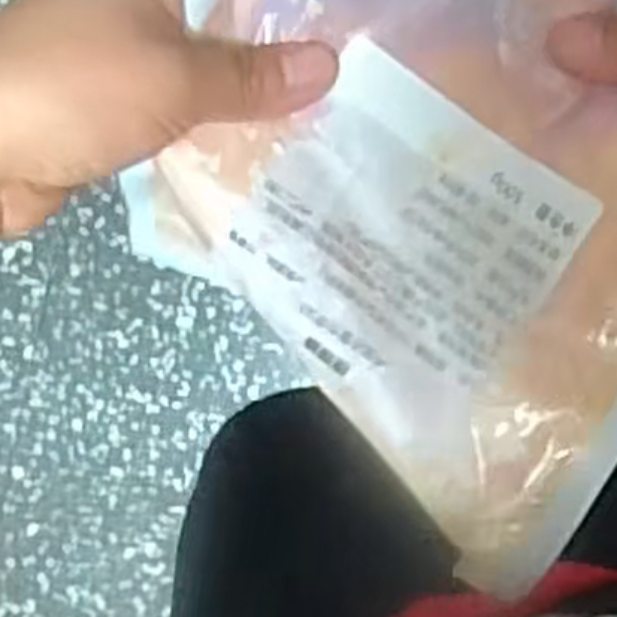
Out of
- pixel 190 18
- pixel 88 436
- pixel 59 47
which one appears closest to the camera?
pixel 59 47

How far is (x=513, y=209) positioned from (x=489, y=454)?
76 mm

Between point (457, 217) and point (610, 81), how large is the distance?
0.06m

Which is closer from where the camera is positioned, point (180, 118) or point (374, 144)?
point (180, 118)

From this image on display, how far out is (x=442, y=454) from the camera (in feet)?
1.15

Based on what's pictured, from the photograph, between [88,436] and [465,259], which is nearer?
[465,259]

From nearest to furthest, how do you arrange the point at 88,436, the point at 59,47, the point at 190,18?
the point at 59,47 → the point at 190,18 → the point at 88,436

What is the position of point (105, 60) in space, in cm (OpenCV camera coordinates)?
(-5.3, -6.6, 30.4)

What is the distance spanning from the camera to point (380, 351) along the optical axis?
34.7 cm

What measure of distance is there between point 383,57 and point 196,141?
62 millimetres

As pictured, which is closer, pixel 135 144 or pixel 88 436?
pixel 135 144

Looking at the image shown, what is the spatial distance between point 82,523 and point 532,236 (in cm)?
118.3

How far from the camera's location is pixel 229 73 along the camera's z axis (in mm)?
327

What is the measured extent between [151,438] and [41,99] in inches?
44.47

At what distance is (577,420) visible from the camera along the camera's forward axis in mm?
336

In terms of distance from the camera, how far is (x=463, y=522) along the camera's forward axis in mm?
351

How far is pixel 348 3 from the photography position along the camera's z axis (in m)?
0.34

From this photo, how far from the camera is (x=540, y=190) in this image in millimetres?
342

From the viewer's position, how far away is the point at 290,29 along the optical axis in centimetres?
34.7

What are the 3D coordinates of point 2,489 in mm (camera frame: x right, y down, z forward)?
(-365, 216, 1451)

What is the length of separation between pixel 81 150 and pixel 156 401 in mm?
1106

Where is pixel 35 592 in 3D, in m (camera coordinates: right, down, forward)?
(-0.329, 0.345, 1.470)

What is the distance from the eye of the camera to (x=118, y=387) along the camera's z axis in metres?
1.40
